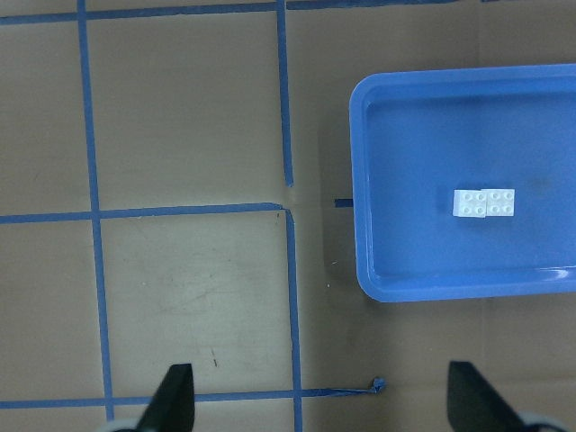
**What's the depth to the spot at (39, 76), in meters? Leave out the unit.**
0.51

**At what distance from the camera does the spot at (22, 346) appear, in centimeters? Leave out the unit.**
53

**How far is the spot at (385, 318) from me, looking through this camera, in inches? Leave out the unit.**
21

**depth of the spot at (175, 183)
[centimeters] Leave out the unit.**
51

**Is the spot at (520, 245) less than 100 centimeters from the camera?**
yes

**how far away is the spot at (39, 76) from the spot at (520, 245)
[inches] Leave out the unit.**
25

